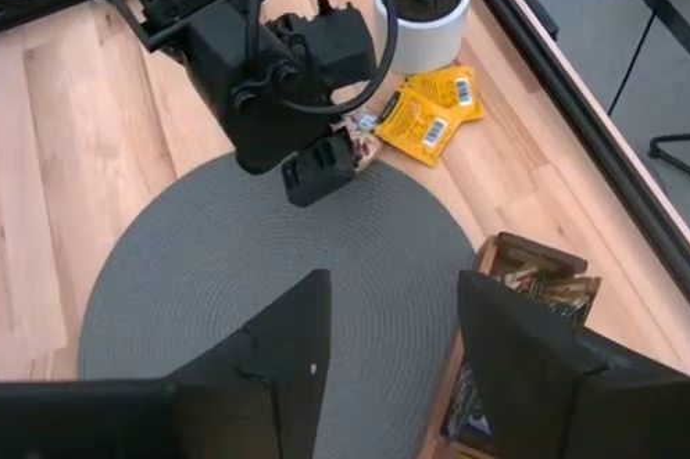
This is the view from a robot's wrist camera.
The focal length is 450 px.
* **the pot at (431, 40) depth value:** 43.5 cm
* **the pot vert. offset from the tool axis, wrist cam:** up: 5.8 cm
* **the pot left or right of hand:** right
